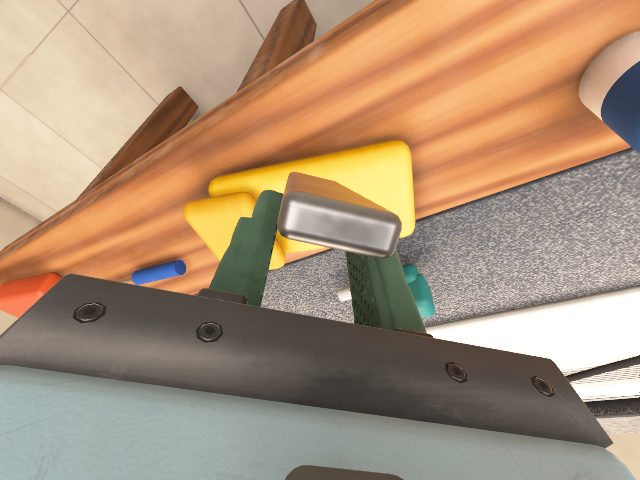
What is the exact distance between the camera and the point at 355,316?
0.12 m

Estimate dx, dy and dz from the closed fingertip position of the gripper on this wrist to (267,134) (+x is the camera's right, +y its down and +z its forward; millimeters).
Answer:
(-55, -105, 186)

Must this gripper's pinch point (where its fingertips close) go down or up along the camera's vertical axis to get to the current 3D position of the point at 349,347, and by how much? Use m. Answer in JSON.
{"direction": "down", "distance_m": 0.032}

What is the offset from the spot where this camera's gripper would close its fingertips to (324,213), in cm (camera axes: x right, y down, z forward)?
(0.3, 0.3, -7.0)

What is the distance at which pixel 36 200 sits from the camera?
57.81 inches

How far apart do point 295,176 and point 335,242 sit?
72 mm

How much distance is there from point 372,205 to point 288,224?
0.03m

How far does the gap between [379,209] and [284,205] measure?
0.088 feet

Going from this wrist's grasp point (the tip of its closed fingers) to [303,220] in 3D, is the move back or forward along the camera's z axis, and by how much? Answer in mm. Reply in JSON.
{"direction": "back", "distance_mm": 70}

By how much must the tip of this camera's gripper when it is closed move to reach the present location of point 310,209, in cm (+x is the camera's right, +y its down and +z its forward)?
(0.0, 0.2, -7.1)

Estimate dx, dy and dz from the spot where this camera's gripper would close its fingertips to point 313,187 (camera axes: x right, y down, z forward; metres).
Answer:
(0.000, -0.008, -0.046)

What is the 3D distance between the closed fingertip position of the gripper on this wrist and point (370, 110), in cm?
20.8

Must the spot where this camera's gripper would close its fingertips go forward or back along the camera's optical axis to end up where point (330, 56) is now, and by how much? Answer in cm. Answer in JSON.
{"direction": "forward", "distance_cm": 12.6}

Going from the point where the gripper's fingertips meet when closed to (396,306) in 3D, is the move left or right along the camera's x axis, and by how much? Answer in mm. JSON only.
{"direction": "right", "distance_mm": 26}

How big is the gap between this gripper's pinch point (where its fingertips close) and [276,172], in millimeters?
207

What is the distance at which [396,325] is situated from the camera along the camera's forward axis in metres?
0.09

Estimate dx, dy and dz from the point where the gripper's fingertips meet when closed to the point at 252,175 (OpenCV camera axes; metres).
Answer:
(-0.075, -0.063, 0.199)

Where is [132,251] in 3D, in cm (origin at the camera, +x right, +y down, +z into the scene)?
(-30.8, 1.9, 50.8)

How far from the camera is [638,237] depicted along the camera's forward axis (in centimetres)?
42.6

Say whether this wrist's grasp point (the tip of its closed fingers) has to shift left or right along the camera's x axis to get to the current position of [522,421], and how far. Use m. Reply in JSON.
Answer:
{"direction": "right", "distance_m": 0.041}
